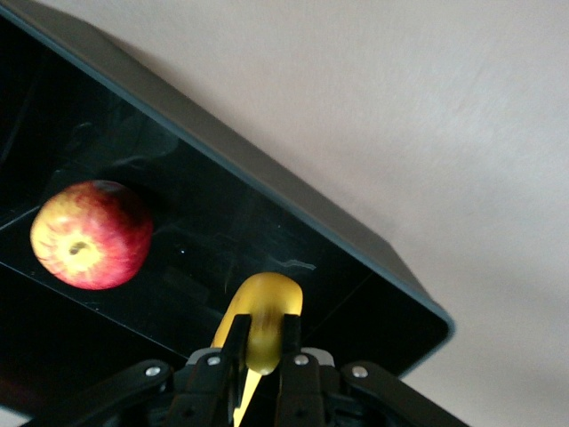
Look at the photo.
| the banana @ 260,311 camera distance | 16.0 cm |
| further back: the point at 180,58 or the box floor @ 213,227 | the box floor @ 213,227 |
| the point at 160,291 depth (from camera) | 31.2 cm |
